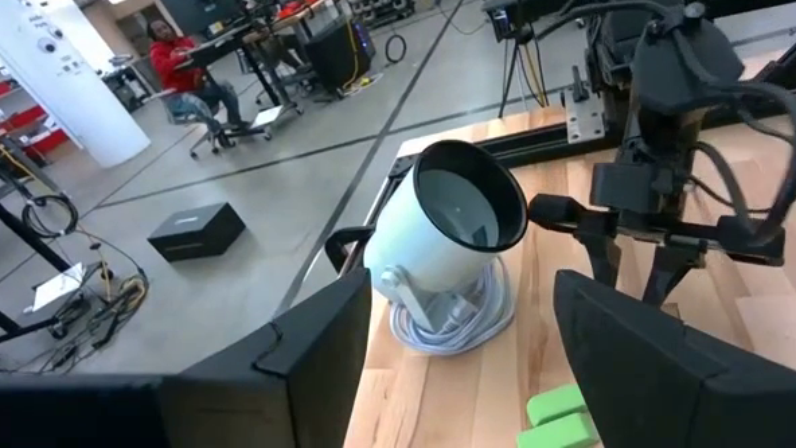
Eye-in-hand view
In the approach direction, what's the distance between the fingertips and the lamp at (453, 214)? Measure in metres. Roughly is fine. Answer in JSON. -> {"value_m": 0.33}
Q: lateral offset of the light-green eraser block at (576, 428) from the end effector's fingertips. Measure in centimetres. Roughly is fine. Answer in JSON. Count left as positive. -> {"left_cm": -11}
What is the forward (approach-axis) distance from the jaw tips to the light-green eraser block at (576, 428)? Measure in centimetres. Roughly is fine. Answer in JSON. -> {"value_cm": 16}
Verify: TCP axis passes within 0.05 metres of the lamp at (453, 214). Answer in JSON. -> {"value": false}
